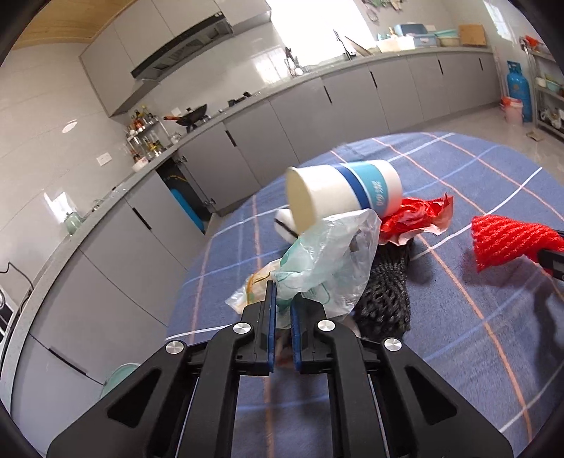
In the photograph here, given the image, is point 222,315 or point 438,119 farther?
point 438,119

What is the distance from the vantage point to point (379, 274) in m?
0.151

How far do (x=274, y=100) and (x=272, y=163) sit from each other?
1.676ft

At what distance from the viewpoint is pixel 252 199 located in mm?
403

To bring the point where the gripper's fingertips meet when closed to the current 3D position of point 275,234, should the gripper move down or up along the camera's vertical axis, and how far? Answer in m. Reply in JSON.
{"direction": "up", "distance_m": 0.031}

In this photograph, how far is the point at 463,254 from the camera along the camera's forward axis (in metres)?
0.149

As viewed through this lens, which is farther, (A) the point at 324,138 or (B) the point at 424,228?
(A) the point at 324,138

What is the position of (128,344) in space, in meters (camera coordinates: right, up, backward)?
(-0.570, -0.424, -0.594)

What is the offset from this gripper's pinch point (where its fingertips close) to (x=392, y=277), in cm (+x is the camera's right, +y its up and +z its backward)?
(8.5, 0.1, -1.5)

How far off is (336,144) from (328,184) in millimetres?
1669

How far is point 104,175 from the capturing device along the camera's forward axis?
1281 millimetres

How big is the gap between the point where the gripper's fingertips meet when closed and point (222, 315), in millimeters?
128

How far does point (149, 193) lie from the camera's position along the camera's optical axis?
3.488 ft

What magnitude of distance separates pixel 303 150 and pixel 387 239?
161.4cm

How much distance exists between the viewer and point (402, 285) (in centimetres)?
13.9

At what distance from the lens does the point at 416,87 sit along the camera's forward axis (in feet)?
4.249

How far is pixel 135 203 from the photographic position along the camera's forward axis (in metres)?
0.927

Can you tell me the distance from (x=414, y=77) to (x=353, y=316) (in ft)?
6.831

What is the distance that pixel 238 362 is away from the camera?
64 mm

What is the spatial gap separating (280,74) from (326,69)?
0.640 m

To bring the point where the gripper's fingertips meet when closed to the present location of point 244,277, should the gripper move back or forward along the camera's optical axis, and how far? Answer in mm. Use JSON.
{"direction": "forward", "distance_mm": 130}

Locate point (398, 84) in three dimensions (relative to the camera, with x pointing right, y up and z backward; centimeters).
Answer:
(98.4, 121.7, -129.4)

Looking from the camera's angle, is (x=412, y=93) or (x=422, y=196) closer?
(x=422, y=196)

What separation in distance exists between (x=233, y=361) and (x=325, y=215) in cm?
10.3

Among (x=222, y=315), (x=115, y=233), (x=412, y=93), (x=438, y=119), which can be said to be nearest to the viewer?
(x=222, y=315)

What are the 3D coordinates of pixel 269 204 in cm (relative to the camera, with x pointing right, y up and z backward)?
(-1.7, 4.6, -36.5)

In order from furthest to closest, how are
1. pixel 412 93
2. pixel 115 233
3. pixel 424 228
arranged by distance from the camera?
pixel 412 93
pixel 115 233
pixel 424 228
